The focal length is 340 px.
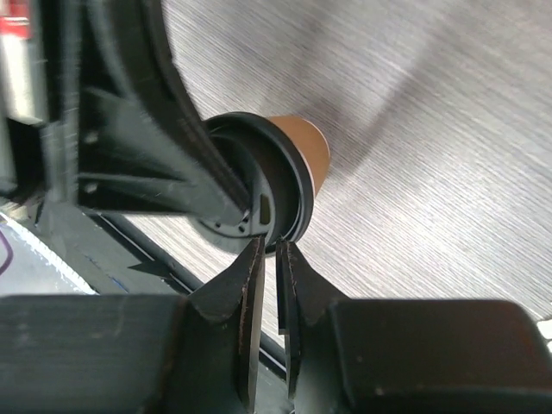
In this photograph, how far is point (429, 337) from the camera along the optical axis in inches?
1.27

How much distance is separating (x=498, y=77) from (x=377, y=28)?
0.267 ft

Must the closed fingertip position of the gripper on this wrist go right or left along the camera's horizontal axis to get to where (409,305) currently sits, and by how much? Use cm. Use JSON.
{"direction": "right", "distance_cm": 1.6}

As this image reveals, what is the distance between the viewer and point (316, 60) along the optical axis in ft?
0.799

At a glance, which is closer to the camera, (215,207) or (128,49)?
(128,49)

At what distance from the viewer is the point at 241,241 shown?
19.6 cm

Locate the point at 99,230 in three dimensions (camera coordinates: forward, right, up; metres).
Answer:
(0.412, -0.218, -0.029)

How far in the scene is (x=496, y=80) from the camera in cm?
20.6

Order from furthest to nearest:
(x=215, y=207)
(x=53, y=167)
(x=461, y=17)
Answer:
(x=461, y=17) > (x=215, y=207) > (x=53, y=167)

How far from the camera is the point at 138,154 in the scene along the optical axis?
0.146 metres

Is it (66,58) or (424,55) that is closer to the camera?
(66,58)

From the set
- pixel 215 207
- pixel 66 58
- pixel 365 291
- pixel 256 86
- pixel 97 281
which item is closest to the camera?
pixel 66 58

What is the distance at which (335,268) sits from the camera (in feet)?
0.990

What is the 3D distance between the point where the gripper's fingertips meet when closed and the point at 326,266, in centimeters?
16.7

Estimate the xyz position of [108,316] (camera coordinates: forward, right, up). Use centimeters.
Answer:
(3.3, -1.7, -1.1)

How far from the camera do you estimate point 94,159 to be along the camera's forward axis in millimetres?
141

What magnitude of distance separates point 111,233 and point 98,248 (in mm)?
34

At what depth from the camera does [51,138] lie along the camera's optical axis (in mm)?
122

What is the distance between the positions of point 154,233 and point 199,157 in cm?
25.6

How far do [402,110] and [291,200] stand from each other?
114 millimetres

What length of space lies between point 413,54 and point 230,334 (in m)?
0.221

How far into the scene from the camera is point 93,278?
0.451m

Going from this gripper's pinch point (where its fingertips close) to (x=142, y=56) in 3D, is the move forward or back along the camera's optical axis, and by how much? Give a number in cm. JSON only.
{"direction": "back", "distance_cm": 3.5}

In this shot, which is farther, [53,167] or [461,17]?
[461,17]

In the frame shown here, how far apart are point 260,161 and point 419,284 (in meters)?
0.185

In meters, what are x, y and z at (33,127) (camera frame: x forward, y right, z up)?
(0.127, -0.093, 0.030)

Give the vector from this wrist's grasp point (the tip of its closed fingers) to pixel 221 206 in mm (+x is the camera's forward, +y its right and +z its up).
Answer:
(21, -25, 18)
